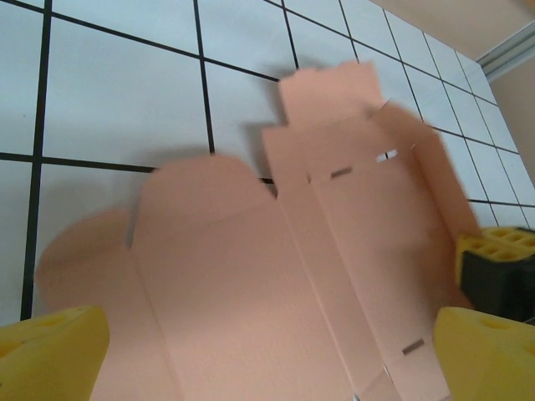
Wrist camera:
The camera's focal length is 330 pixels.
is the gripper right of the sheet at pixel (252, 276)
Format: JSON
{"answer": true}
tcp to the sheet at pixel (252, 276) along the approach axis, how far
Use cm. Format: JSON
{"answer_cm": 10}
